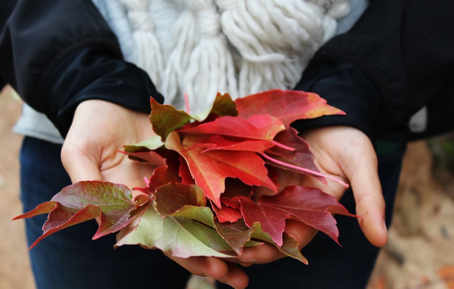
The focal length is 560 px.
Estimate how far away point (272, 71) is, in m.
0.534
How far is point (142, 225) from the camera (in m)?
0.400
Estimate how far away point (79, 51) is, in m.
0.515
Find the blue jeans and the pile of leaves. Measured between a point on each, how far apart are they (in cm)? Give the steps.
Blue jeans: at (164, 273), depth ≈ 58.3 cm
Pile of leaves: at (210, 180), depth ≈ 43.7 cm
Gap across the image ≈ 11.7 cm
Depth gap = 58.3 − 43.7 = 14.6 cm
Distance = √(gap across the image² + depth gap²) = √(11.7² + 14.6²) = 18.7 cm
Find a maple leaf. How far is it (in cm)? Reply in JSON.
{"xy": [86, 207], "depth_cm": 39.6}
